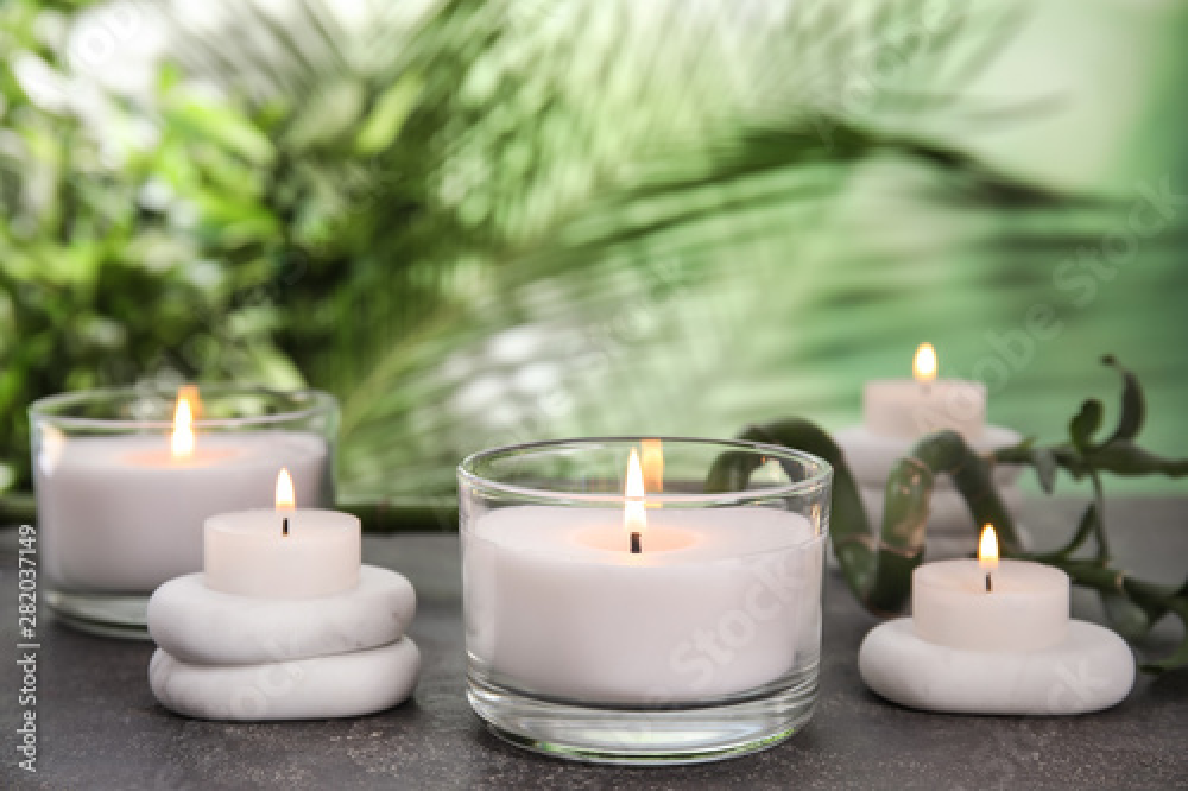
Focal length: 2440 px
Not the length, the width: how wide is the small glass candle @ (x=645, y=595)?
[A] 68 cm
[B] 34 cm
[C] 17 cm
[D] 9 cm
D
How long is the burning candle @ (x=640, y=595) in actual size?
[A] 8 cm
[B] 2 cm
[C] 18 cm
[D] 4 cm
A
How wide is the stacked white spa stone @ (x=283, y=640), so I know how far to open the claw?
[A] 7 cm
[B] 2 cm
[C] 4 cm
A
What's the biggest dimension of the glass jar rim @ (x=654, y=497)?
[A] 16 cm
[B] 9 cm
[C] 5 cm
[D] 3 cm
B
How long is the white spa stone @ (x=288, y=685)?
[A] 25 cm
[B] 4 cm
[C] 13 cm
[D] 7 cm
D
